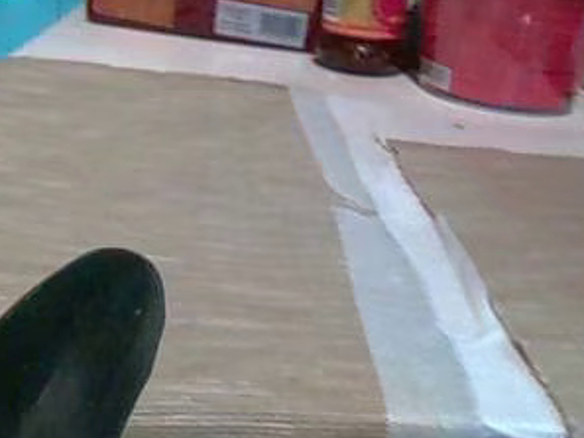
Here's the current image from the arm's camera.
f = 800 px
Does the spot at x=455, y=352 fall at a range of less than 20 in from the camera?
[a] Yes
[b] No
[a] Yes
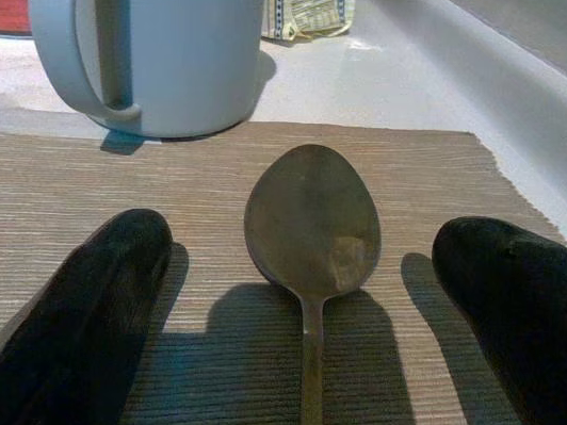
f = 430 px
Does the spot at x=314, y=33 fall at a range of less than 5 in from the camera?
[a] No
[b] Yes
[a] No
